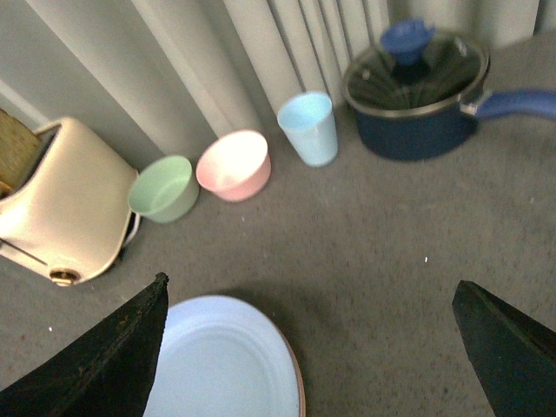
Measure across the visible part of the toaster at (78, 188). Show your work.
Real size ≈ 21.8 cm
Opposite edges: (35, 272), (103, 141)
Size in the image = √((103 - 35)² + (272 - 141)²) = 148 px
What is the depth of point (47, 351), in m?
0.48
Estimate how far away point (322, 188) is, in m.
0.47
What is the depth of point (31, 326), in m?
0.52
